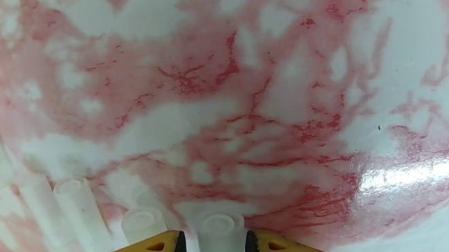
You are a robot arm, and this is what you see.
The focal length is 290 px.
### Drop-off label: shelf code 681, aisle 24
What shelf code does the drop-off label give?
681

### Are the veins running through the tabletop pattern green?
No, they are red

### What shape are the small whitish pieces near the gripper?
cylindrical

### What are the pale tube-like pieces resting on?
a marbled surface

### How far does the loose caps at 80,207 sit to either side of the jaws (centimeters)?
6 left

